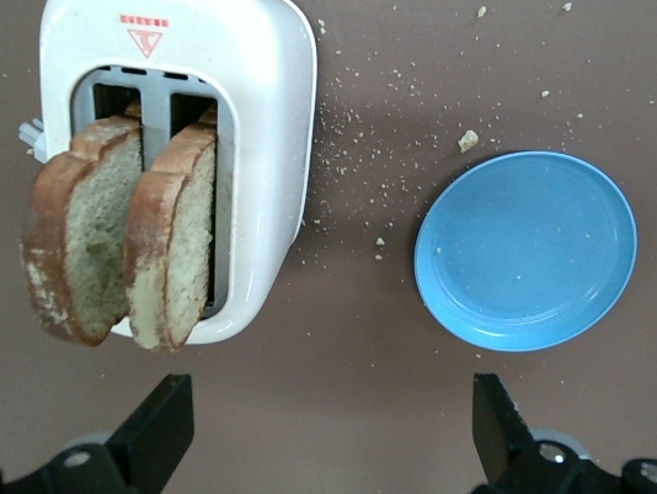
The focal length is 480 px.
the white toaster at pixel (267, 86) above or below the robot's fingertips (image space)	above
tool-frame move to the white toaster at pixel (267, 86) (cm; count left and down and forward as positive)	(4.1, -11.6, 9.9)
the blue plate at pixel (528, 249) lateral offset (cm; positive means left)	-16.3
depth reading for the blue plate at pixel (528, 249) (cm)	44.5
